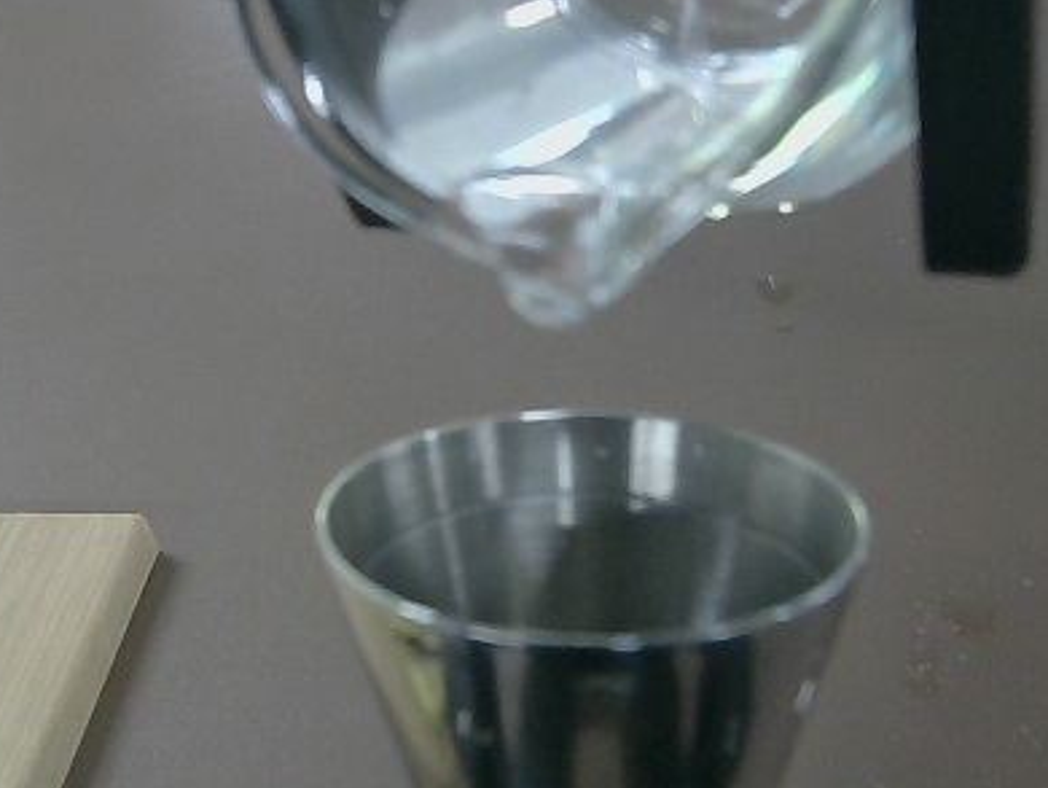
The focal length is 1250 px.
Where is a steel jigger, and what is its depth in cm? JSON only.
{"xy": [597, 611], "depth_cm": 12.5}
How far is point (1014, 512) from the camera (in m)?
0.338
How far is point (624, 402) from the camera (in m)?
0.395
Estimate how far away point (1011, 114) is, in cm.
8.9
